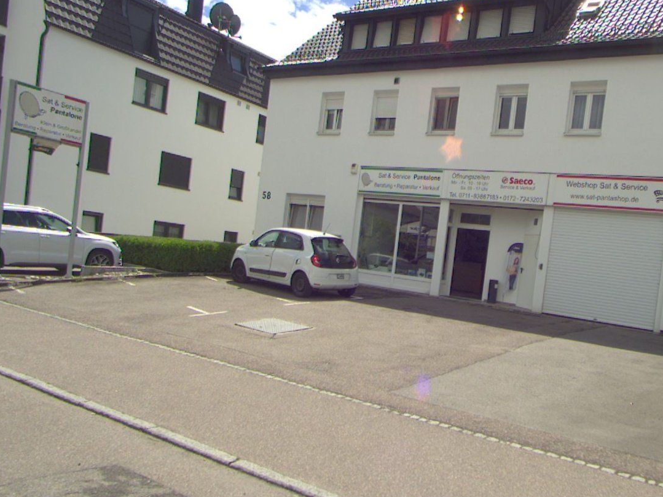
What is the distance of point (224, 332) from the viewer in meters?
9.93

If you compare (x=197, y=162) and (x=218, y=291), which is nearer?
(x=218, y=291)

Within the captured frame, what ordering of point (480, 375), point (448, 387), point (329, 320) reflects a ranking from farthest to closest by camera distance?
point (329, 320) > point (480, 375) > point (448, 387)

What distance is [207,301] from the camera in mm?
13260

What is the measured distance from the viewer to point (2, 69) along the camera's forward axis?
2413 centimetres

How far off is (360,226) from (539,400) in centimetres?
1300

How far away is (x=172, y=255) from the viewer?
55.3 ft

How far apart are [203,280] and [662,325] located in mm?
11711

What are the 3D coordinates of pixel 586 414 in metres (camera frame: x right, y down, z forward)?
(2.80, 1.75, 6.29)

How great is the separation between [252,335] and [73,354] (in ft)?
8.88

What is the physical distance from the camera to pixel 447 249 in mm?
18092

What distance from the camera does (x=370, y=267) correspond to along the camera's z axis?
19587 millimetres

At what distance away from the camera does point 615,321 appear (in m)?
14.3

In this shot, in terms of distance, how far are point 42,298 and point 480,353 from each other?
8.55 m

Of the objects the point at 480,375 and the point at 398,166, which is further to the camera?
the point at 398,166

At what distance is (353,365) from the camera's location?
8.10 meters

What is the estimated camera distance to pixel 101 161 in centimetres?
2434

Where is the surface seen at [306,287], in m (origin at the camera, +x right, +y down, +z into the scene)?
(-0.54, 0.88, 14.25)

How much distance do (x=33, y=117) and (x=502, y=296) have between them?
40.3 feet

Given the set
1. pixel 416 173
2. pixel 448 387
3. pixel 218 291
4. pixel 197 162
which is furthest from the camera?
pixel 197 162

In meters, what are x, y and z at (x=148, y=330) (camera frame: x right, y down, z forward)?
(-2.82, 1.24, 9.89)

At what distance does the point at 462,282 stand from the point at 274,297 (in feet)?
33.8

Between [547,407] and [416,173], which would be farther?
[416,173]
